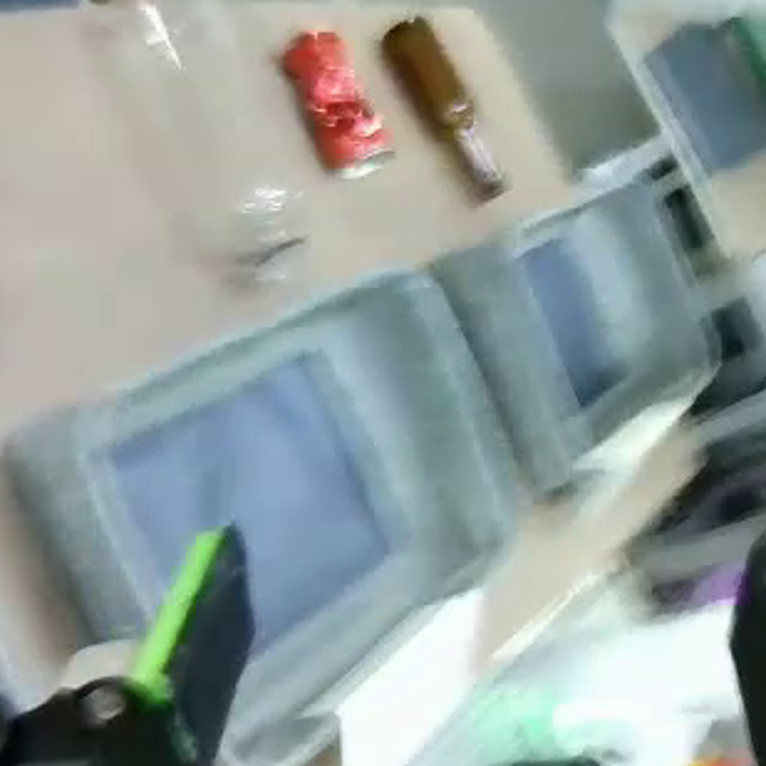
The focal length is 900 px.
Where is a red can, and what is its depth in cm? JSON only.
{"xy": [335, 100], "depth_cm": 73.6}
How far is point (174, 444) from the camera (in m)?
0.560
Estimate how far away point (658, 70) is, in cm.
175.1
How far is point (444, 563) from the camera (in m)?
0.650
